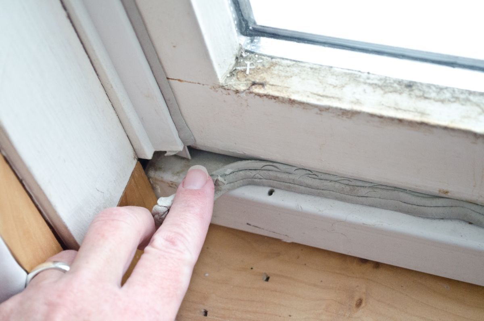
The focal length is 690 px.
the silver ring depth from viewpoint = 31.5 cm
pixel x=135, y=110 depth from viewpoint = 36.2 cm
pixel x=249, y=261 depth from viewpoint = 40.8 cm
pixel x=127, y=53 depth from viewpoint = 32.8 cm
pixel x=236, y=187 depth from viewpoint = 38.5 cm
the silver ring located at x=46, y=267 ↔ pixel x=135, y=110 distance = 9.5 cm
